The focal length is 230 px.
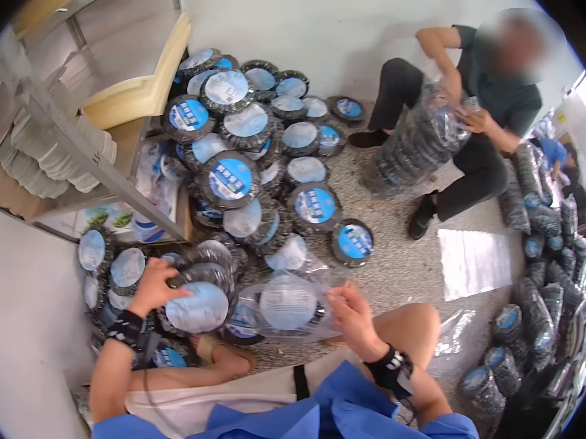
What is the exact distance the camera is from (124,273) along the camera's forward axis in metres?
0.568

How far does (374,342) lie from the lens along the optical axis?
32.0 cm

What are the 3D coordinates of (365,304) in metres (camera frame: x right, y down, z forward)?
(0.127, 0.144, 0.354)

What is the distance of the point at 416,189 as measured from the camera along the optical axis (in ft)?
3.479

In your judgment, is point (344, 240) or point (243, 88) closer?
point (243, 88)

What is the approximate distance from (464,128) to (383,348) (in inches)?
26.79

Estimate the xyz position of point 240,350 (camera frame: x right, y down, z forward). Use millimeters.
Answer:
(-181, 458, 675)

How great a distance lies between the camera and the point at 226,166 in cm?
68.0

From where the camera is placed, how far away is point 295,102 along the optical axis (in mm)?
999

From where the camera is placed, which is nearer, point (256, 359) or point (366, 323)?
point (366, 323)

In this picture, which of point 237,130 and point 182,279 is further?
point 237,130

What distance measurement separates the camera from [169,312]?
418 mm

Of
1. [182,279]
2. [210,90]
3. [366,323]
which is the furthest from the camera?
[210,90]

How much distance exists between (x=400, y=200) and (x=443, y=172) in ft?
1.447

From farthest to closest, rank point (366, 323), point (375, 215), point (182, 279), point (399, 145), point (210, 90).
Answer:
point (375, 215), point (399, 145), point (210, 90), point (182, 279), point (366, 323)

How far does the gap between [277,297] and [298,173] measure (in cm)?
52.1

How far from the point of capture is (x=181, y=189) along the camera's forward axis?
77.7 centimetres

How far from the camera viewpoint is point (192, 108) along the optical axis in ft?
2.145

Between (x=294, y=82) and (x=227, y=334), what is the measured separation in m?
1.177

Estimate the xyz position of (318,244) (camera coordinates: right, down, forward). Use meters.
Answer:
(0.103, 0.101, 0.899)

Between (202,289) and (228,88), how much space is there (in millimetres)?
650

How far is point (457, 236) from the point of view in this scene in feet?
3.319

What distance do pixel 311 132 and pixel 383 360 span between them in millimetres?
889
